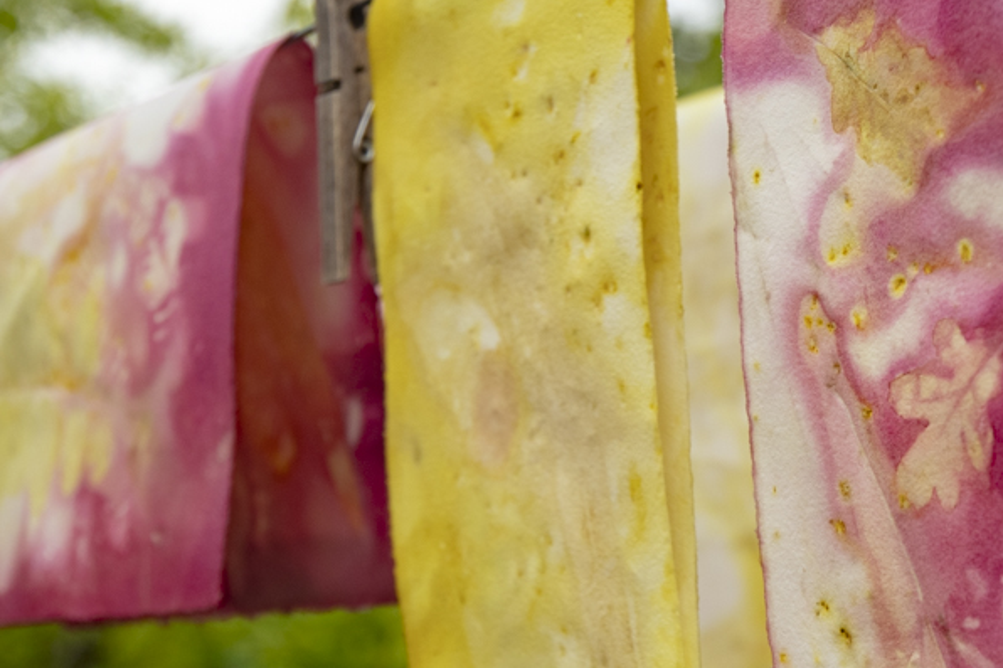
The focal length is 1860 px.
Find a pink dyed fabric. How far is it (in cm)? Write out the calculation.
Position in the image: (303, 382)
Edges: (283, 49), (318, 604)
Apparent size = √((318 − 283)² + (604 − 49)²) = 556 px
Physical size ≈ 12.8 cm
Distance from the camera = focal length × physical size / apparent size = 1860 × 12.8 / 556 = 42.8 cm
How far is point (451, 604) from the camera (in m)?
0.366
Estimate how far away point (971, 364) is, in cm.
31.3
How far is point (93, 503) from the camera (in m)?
0.423
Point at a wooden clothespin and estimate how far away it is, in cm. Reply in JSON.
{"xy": [344, 105], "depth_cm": 40.4}
